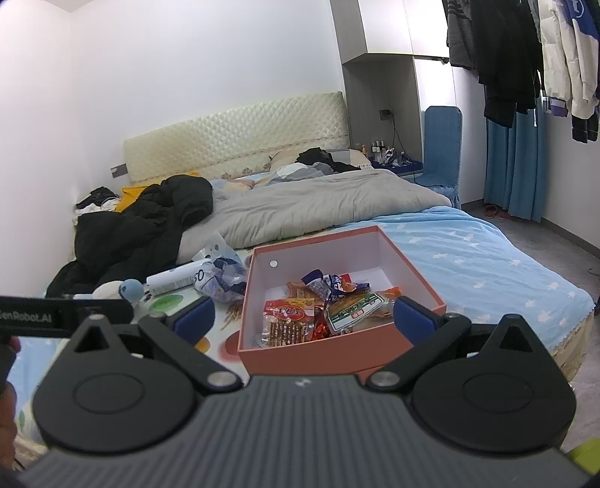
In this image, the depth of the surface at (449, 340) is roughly 0.2 ft.
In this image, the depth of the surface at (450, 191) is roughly 5.2 ft.
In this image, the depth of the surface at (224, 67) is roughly 6.0 ft.
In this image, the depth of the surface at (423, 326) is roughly 0.3 ft.
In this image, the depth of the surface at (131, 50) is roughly 5.2 ft.
